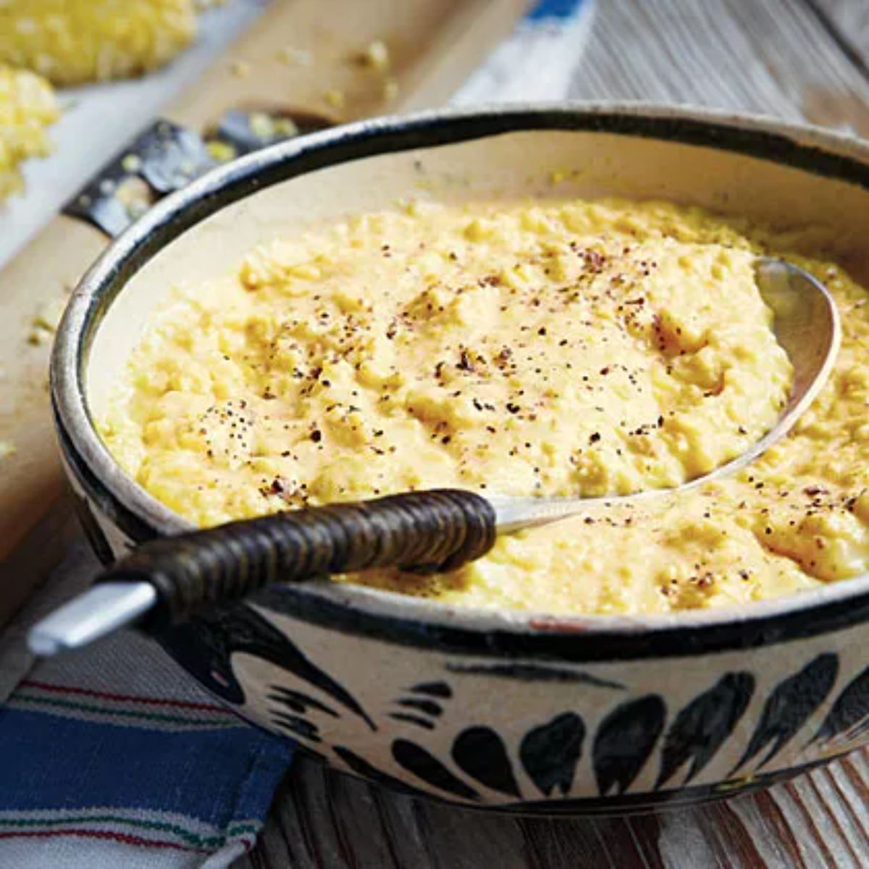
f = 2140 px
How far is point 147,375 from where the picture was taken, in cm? 63.0
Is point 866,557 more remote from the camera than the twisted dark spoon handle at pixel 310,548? yep
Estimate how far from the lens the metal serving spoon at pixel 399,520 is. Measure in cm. 49.0
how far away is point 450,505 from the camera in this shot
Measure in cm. 50.7
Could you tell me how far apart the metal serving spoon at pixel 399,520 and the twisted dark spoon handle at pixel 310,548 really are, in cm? 2.8
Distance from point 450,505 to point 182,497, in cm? 8.7
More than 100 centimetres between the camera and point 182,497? nope
